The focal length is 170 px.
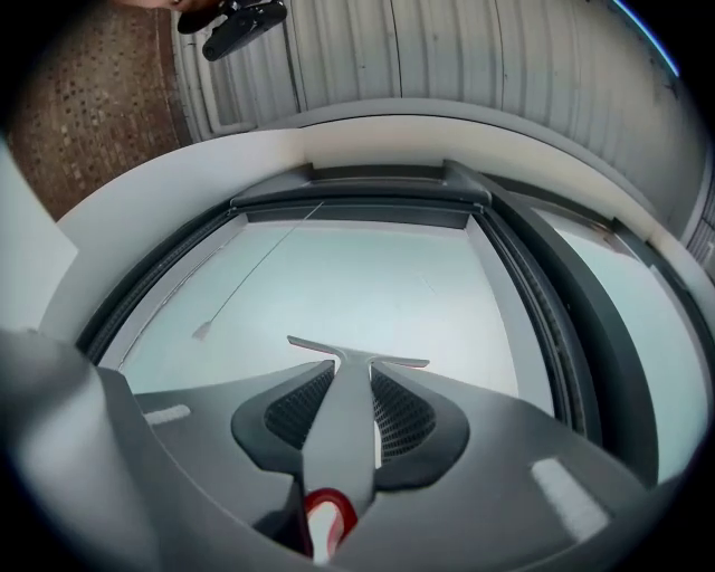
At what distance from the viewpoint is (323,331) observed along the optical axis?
0.247 meters

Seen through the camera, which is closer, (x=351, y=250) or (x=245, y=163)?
(x=351, y=250)

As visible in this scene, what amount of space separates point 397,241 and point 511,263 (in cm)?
24.9

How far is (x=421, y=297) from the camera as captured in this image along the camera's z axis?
10.88 inches

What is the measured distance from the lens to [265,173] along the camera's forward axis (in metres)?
0.720

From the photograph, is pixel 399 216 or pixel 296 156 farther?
pixel 296 156

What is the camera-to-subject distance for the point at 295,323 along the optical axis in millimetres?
260

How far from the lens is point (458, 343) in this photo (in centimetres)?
21.1

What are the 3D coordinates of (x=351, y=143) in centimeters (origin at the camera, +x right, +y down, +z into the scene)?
(-2.3, -89.1, 90.6)

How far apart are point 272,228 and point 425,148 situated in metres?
0.991

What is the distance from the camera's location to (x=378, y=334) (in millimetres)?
236

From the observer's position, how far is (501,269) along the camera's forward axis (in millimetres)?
241

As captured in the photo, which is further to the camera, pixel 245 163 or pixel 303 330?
pixel 245 163

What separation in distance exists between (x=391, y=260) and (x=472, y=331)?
205mm

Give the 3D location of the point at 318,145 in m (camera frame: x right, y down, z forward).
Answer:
(-0.244, -0.927, 0.950)

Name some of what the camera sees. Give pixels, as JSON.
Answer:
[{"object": "squeegee", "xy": [348, 415]}, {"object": "glass", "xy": [369, 280]}]

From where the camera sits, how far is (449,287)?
0.286 m

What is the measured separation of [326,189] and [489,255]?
0.422 m
